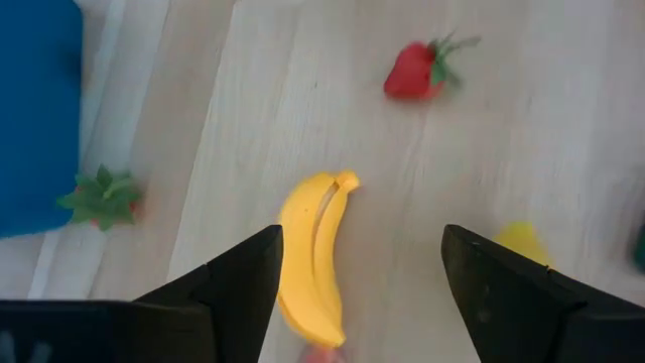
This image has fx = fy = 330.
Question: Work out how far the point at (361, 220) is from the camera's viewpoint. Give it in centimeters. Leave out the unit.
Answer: 19.7

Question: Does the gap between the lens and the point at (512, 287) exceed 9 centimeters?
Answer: No.

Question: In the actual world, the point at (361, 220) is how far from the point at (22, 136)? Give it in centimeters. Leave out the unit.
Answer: 19.8

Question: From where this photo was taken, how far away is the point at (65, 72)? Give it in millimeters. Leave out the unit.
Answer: 213

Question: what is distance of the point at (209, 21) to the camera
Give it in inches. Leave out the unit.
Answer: 8.8

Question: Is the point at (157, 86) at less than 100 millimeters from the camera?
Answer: No.

